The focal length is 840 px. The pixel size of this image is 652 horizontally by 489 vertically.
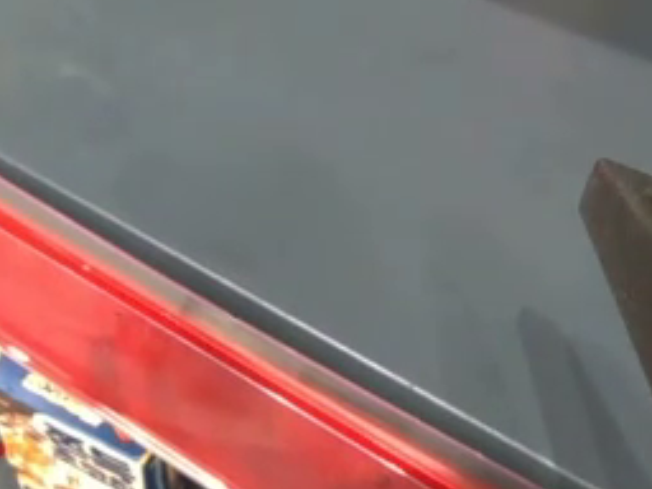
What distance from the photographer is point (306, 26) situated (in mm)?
278

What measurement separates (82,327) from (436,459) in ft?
0.320

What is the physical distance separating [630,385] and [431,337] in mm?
50

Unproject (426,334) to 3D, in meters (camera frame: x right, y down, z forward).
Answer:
(0.025, 0.023, 0.218)

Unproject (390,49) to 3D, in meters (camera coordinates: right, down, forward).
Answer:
(0.021, -0.064, 0.277)

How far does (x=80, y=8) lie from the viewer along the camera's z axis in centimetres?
26.8

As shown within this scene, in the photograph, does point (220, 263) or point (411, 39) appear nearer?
point (220, 263)

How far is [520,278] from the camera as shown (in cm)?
23.3

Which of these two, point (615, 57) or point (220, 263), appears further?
point (615, 57)

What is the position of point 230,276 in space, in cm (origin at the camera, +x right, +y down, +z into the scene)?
(-2.5, 0.8, 21.8)

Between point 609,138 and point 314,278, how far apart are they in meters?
0.110

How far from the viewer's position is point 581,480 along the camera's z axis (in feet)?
0.666

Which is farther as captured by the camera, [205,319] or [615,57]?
[615,57]

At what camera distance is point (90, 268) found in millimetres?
219

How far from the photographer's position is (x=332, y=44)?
0.274m

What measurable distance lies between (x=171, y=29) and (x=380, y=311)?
119mm

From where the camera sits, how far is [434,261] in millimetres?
231

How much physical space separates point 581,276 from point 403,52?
93 millimetres

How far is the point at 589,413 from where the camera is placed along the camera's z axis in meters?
0.213

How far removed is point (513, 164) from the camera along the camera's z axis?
0.256 metres

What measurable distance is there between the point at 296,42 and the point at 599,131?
9.9 cm
